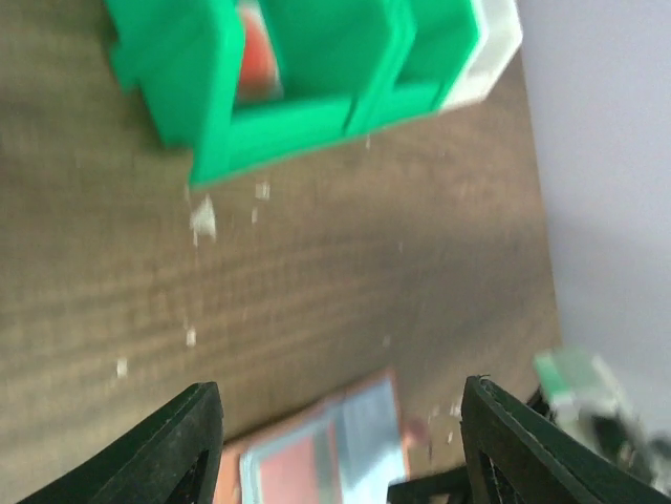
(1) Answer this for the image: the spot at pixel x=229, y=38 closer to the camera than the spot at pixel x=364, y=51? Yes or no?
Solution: Yes
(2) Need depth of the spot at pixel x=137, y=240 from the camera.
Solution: Roughly 18.2 centimetres.
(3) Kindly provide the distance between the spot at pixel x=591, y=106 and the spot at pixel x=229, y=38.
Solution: Approximately 69.9 centimetres.
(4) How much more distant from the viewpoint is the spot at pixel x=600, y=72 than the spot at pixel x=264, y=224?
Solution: Approximately 40.4 centimetres.
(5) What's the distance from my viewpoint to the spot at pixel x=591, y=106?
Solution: Maybe 65.1 centimetres.
